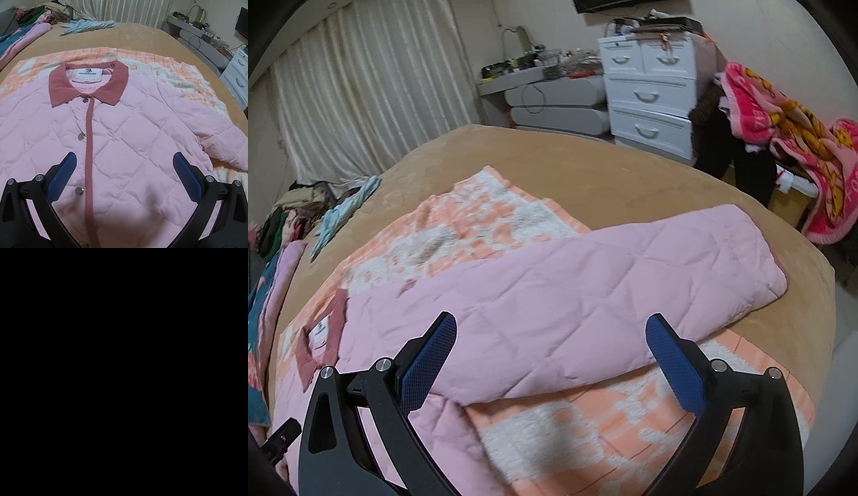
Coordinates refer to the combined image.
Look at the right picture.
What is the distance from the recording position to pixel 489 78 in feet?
6.548

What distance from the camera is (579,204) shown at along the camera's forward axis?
34.7 centimetres

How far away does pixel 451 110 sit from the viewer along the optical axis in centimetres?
205.5

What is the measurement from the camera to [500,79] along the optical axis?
168.8cm

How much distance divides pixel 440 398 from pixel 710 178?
48.0 centimetres

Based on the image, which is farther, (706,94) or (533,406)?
(706,94)

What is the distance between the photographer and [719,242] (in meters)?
0.212

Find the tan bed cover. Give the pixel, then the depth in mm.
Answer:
(592, 164), 432 mm

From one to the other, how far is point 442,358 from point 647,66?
1202 millimetres

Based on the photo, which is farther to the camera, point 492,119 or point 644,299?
point 492,119

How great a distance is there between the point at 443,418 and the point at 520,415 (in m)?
0.071

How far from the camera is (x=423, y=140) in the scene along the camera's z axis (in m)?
2.059

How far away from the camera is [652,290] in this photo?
0.192m

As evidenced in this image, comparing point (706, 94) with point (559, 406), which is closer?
point (559, 406)

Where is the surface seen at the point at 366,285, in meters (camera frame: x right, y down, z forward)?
(-0.375, 0.069, 0.361)

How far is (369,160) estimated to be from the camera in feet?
5.795

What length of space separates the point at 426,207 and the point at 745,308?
1.906 feet

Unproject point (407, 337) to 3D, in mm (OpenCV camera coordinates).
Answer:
(-151, 91, 201)
